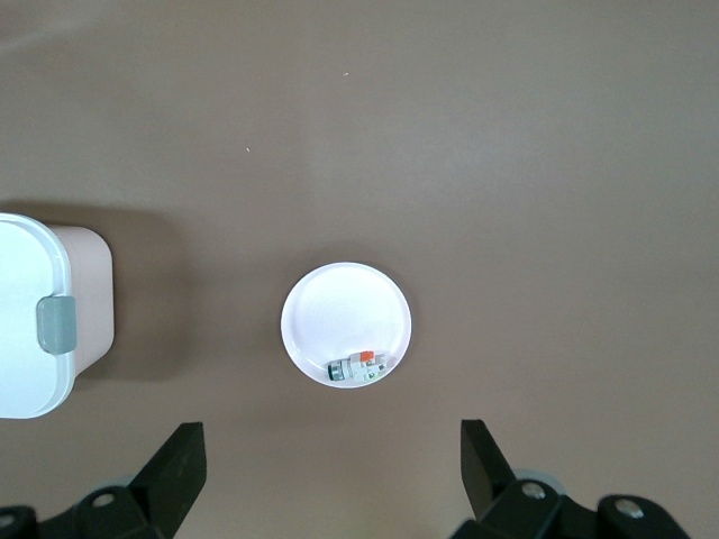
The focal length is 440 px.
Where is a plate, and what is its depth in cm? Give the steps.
Location: (345, 309)
Endpoints: (281, 325), (410, 325)
Apparent size = 410 − 281 = 129 px
Real size ≈ 18.3 cm
Depth = focal length × real size ÷ apparent size = 440 × 18.3 ÷ 129 = 62.4 cm
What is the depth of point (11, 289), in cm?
47.4
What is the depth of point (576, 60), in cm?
56.8
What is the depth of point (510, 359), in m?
0.63
